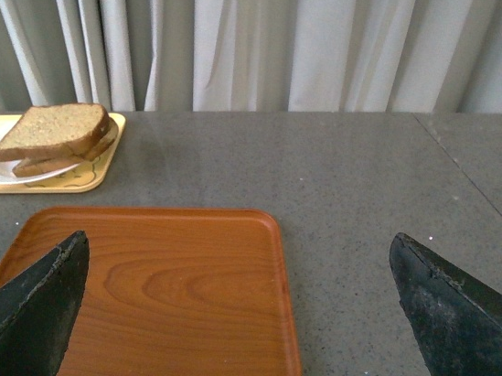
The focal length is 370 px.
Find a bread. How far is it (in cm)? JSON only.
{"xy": [59, 131], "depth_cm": 50.0}
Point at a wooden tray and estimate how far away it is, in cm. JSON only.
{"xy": [186, 297], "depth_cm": 36.2}
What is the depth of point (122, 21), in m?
0.614
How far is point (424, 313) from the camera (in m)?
0.085
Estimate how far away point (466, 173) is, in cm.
53.1
